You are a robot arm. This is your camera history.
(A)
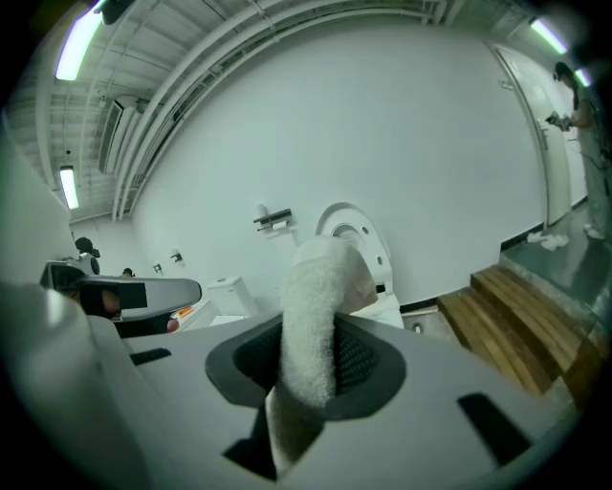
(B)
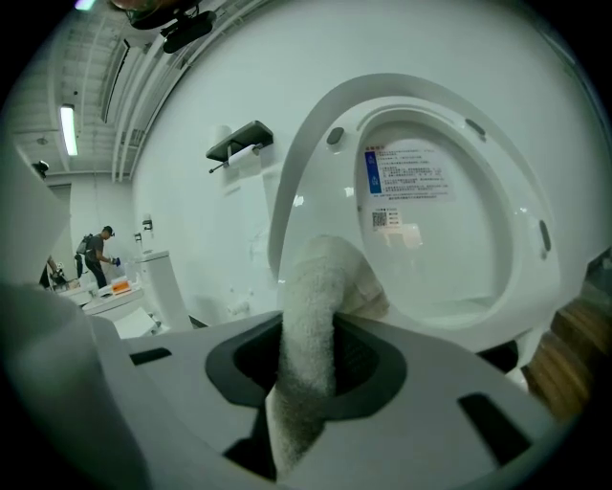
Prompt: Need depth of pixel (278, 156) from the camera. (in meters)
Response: 0.455 m

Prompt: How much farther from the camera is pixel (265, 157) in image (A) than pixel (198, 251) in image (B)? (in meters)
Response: 0.248 m

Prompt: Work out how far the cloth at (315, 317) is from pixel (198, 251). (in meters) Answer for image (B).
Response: 0.922 m

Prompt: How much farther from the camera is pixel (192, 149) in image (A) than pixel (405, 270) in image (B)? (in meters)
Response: 0.958 m

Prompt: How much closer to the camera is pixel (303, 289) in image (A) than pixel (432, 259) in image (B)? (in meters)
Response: 0.079 m

